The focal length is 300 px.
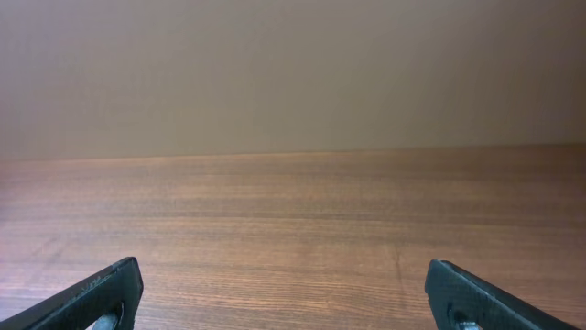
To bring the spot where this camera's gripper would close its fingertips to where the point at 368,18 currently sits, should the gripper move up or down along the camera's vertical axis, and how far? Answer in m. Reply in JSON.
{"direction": "up", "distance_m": 0.281}

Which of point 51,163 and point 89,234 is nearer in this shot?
point 89,234

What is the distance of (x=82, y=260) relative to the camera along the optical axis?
38.3cm

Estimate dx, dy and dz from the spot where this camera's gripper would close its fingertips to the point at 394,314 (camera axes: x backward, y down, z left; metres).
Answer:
(-0.184, 0.107, -0.098)

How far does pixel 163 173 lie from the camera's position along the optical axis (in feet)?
1.947

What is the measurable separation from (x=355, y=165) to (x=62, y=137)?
671 millimetres

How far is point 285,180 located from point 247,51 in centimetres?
24.8

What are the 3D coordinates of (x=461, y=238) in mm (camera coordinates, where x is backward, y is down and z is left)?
(-361, 91, -209)

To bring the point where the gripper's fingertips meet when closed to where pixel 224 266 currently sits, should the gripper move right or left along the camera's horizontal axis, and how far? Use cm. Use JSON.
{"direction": "left", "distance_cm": 7.8}

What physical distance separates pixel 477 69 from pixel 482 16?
0.085 metres

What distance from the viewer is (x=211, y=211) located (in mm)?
460

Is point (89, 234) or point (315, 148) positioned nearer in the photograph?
point (89, 234)

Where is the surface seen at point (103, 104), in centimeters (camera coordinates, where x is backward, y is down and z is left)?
(-63.5, -12.9, 40.3)

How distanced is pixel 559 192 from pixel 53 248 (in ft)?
2.379

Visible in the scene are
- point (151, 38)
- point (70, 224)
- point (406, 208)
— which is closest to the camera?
point (406, 208)

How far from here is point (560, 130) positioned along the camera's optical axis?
0.550 meters

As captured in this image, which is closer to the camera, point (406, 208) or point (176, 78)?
point (406, 208)

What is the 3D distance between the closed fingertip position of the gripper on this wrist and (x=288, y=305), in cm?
22.9

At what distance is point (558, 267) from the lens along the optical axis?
0.311m

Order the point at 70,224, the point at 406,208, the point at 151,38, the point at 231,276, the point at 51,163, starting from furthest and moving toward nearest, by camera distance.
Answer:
the point at 51,163 → the point at 151,38 → the point at 70,224 → the point at 406,208 → the point at 231,276

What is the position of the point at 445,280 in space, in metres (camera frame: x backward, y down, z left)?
(-0.085, 0.034, -0.045)

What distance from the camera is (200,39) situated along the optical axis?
549 mm

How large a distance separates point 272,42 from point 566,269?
51.4 cm

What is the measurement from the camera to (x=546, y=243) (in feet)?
1.120

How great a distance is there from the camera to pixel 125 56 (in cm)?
58.0

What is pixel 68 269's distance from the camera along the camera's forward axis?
0.370 m

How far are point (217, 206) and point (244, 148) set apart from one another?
203mm
